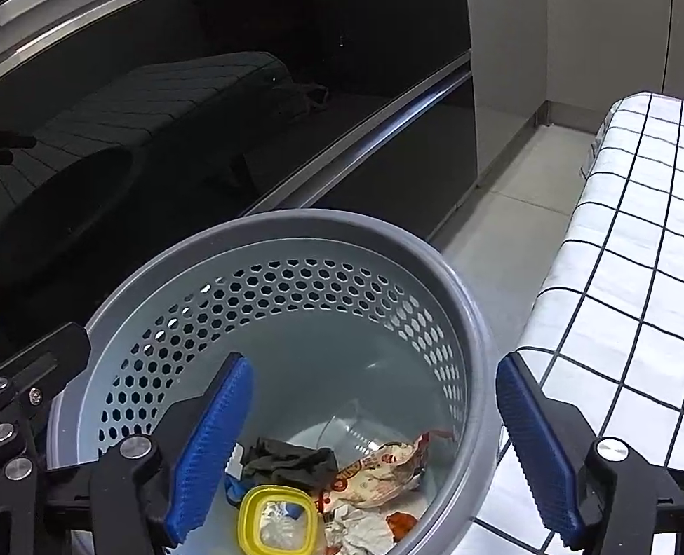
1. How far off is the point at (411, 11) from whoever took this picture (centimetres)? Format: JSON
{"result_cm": 52.6}
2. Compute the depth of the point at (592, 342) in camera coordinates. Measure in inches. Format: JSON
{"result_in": 8.0}
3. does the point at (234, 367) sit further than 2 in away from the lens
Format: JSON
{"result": true}
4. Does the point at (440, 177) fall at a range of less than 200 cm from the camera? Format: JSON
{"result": true}
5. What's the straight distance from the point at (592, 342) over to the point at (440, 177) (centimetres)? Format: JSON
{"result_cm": 59.9}
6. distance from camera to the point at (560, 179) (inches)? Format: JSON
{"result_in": 38.5}
